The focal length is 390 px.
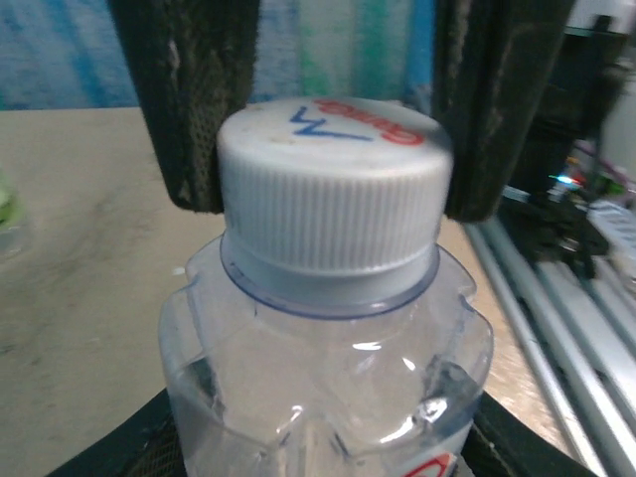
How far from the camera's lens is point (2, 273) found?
30.5 centimetres

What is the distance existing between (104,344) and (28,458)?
70 mm

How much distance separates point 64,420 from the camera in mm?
215

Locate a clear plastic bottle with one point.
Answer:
[318, 368]

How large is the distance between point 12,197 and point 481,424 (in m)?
0.37

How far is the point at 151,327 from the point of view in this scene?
263 millimetres

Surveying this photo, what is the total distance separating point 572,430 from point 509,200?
20.0 cm

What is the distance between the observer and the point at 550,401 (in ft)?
0.72

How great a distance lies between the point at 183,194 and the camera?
47mm

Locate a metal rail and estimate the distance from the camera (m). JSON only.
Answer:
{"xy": [556, 328], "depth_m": 0.257}

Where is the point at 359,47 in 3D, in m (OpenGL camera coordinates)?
(0.059, 0.286, -0.576)

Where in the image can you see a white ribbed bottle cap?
(333,189)

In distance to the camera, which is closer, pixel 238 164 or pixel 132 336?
pixel 238 164

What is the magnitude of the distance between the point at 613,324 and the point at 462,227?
0.13 meters

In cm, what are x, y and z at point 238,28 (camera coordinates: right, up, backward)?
(-1.2, 3.1, -5.8)

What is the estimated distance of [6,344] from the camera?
25.4 cm

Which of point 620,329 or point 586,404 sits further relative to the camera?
point 620,329

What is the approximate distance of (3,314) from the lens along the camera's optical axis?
27.3 cm

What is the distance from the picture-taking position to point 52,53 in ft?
1.88

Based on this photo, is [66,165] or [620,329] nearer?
[620,329]
